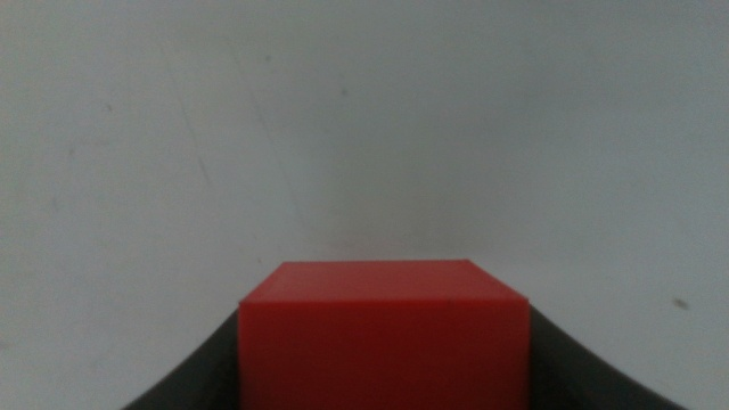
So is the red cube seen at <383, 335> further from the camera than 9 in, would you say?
No.
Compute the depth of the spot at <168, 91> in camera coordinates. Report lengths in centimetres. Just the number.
17.6
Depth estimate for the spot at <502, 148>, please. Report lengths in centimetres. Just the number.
18.6
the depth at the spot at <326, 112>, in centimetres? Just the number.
18.1
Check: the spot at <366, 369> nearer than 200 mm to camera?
Yes.
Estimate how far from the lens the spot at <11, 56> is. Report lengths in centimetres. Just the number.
17.1
